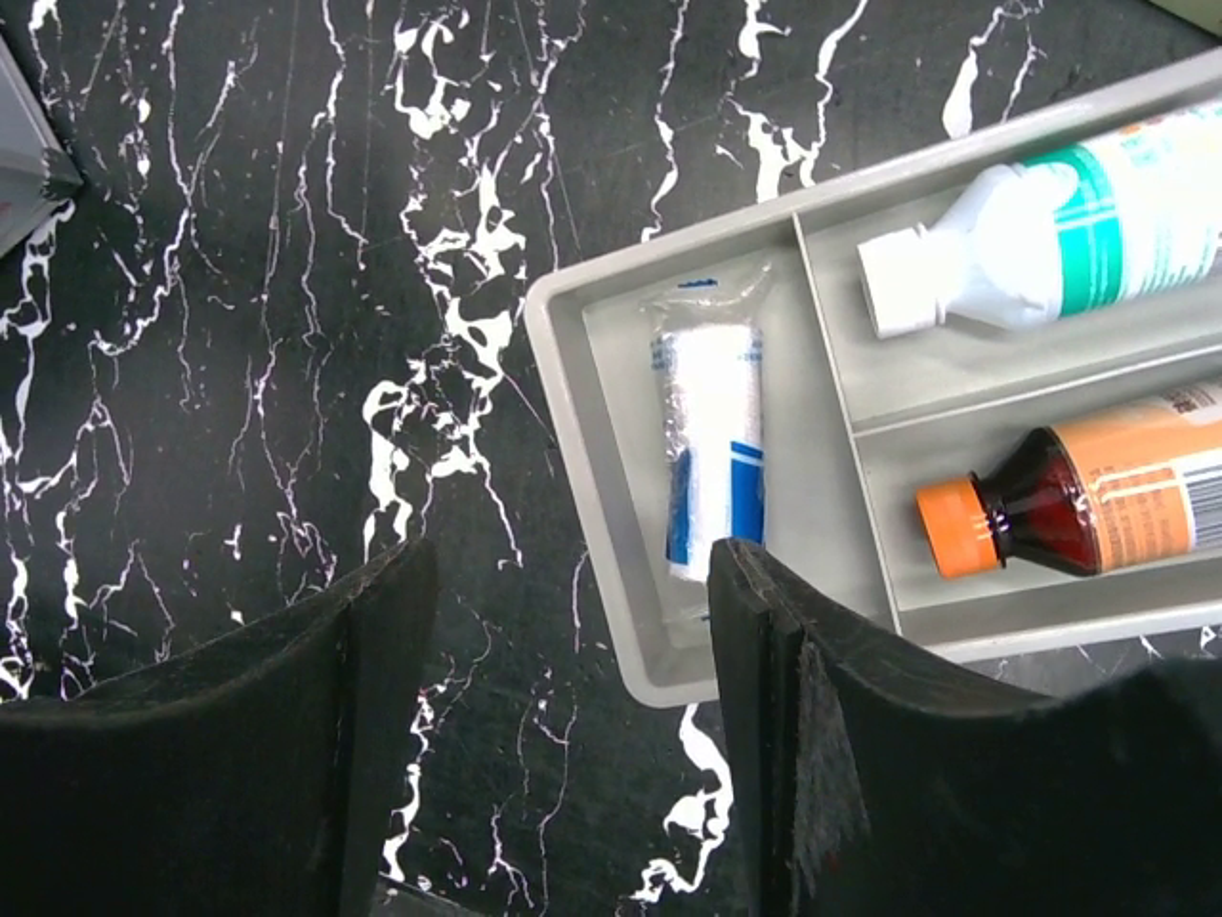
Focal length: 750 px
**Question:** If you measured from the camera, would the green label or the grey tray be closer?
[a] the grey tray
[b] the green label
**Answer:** [b]

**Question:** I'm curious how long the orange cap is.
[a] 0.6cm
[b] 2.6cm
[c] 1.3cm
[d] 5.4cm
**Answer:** [b]

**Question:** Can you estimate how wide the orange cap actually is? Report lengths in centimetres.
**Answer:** 1.6cm

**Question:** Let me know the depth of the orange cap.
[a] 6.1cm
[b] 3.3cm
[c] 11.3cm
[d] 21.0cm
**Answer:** [d]

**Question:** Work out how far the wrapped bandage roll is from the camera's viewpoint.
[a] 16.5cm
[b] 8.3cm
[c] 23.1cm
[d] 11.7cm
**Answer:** [c]

